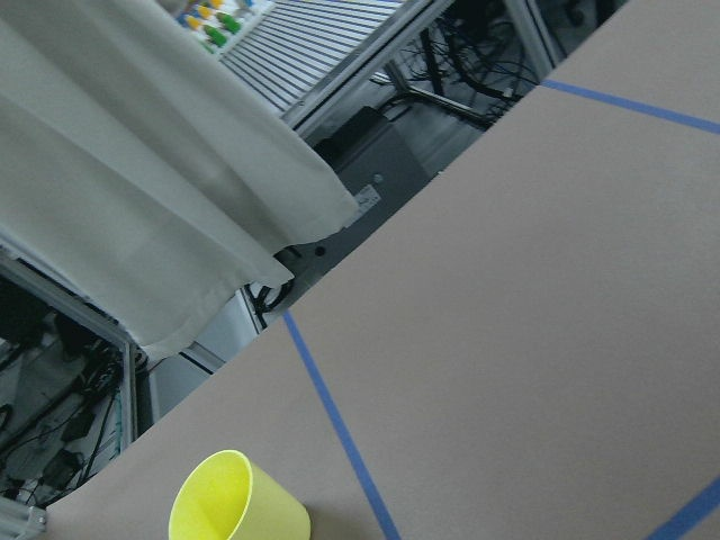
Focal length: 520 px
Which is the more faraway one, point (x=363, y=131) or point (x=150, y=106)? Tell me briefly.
Point (x=363, y=131) sits farther back.
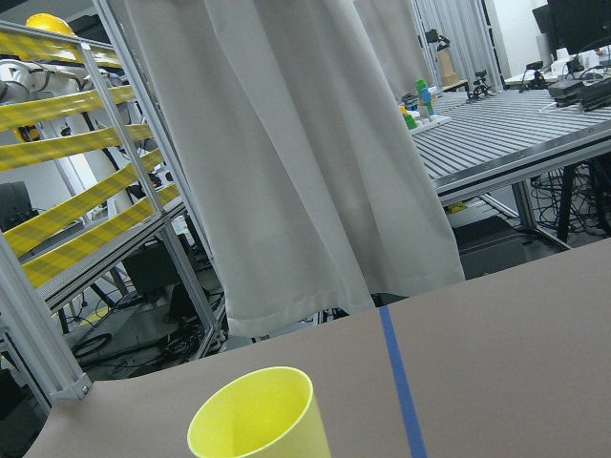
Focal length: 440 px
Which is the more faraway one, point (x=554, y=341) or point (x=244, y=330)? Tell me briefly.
Point (x=244, y=330) sits farther back.
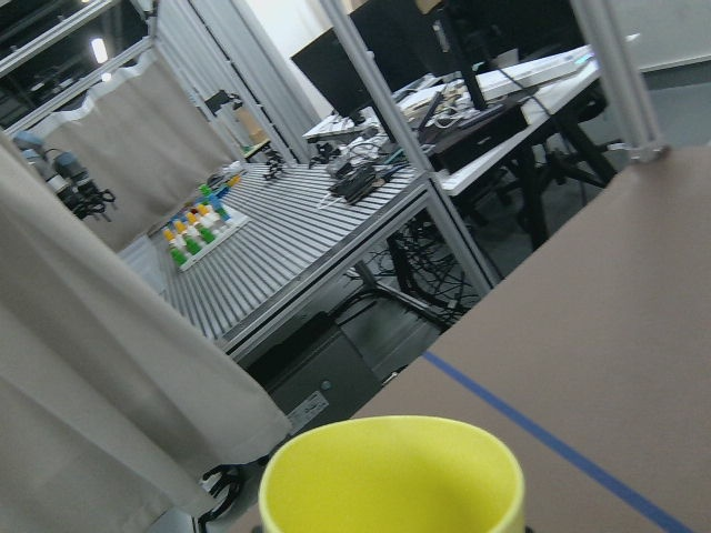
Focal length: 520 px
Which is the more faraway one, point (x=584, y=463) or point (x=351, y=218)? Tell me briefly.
Point (x=351, y=218) sits farther back.
